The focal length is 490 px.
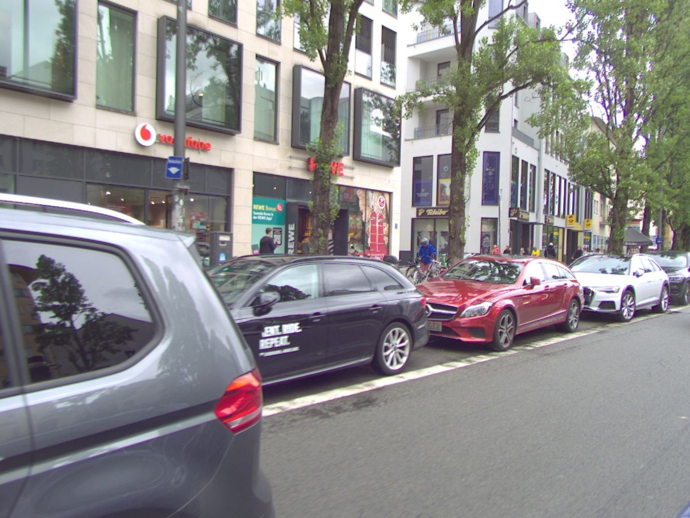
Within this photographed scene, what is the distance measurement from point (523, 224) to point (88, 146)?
30073 mm

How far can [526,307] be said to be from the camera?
8210 millimetres

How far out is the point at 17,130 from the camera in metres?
12.7

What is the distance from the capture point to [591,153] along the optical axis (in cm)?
2743

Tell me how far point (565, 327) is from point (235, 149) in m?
12.6

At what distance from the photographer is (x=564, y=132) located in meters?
32.1

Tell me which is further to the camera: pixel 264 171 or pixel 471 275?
pixel 264 171

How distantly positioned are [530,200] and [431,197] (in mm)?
7947

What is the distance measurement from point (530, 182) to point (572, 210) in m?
13.8

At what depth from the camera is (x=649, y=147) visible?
3091 cm

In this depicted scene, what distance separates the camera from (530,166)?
37857mm

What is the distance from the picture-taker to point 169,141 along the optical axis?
51.7 ft

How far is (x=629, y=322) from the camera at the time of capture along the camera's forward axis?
11.3 m

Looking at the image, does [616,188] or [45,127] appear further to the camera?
[616,188]

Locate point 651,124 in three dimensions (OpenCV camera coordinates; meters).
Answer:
(19.81, -8.36, 33.35)

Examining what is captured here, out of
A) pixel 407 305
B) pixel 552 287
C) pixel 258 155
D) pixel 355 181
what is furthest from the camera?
pixel 355 181

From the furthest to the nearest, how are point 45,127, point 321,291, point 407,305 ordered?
1. point 45,127
2. point 407,305
3. point 321,291

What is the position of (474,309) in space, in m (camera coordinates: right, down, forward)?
(1.94, 0.73, 7.66)

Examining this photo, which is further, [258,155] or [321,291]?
[258,155]

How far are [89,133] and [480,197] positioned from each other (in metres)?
25.7

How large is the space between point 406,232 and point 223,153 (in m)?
21.4

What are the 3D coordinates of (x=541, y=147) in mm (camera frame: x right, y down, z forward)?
(15353, -8418, 39911)

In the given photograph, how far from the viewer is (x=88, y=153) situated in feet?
46.6
